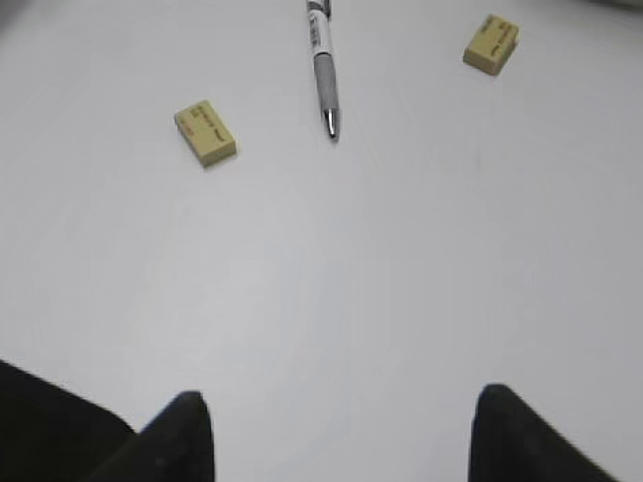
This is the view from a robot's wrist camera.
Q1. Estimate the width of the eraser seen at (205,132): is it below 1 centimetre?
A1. No

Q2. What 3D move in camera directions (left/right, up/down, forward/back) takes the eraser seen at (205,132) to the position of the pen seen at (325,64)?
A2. Right 6.5 centimetres, up 4.5 centimetres and forward 2.2 centimetres

